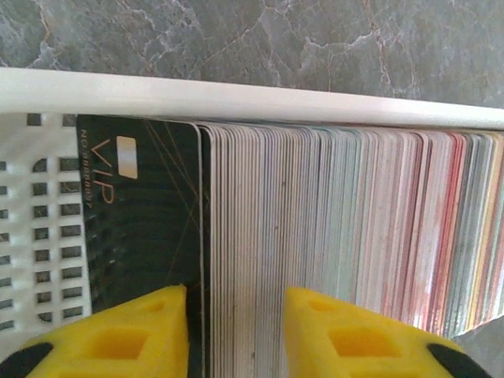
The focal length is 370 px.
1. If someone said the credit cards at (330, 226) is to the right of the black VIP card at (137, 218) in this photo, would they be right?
yes
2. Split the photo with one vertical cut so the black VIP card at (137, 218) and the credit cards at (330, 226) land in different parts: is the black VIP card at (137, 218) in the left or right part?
left
